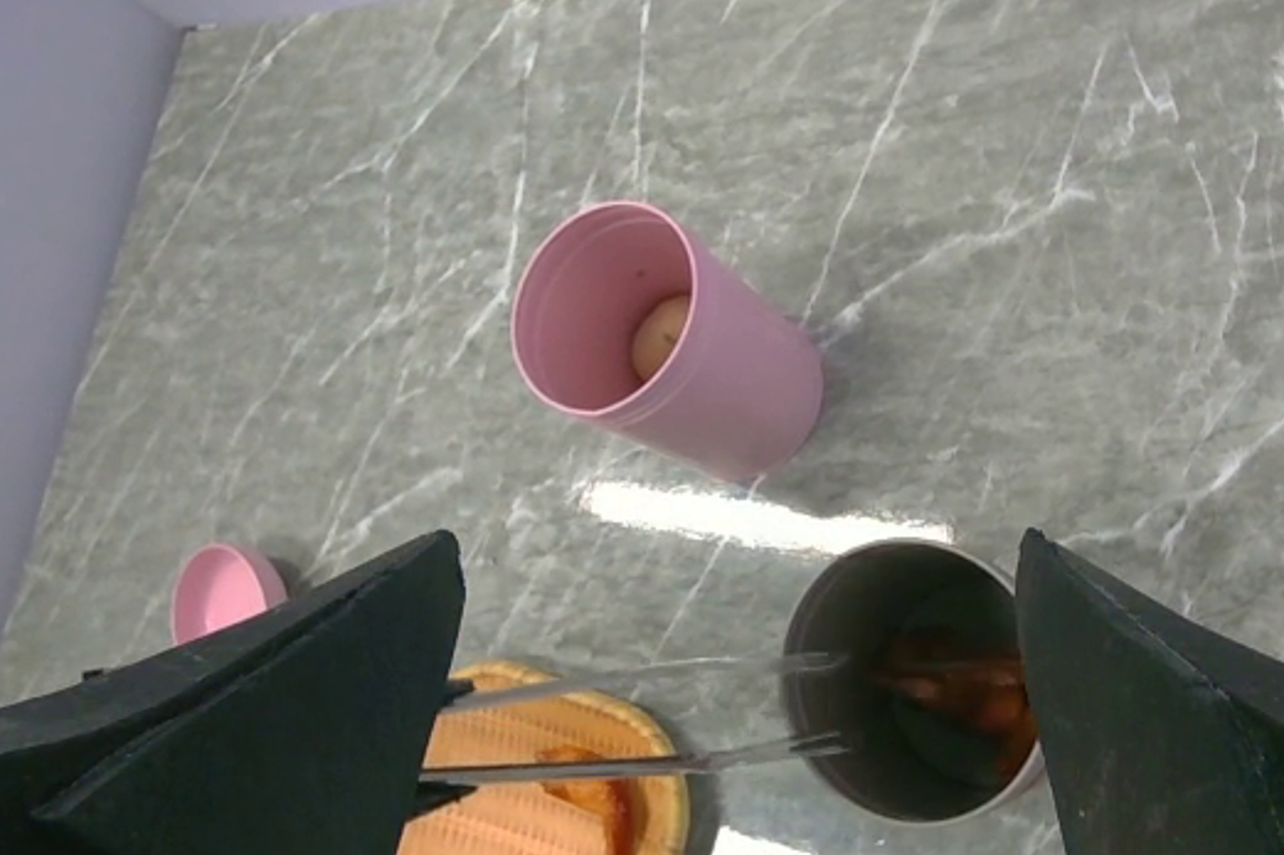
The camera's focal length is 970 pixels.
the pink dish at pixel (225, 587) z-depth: 71.6 centimetres
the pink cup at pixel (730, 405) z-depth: 48.8 centimetres
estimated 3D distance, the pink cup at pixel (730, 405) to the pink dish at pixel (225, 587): 46.6 centimetres
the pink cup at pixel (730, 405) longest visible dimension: 17.9 centimetres
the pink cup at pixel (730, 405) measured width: 9.6 centimetres
